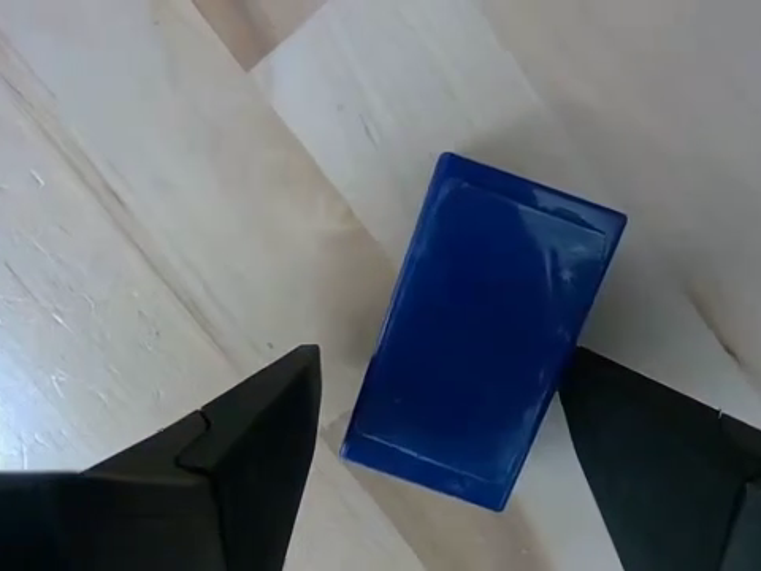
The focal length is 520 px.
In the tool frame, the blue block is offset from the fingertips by 6 mm right, 18 mm up and 15 mm back.
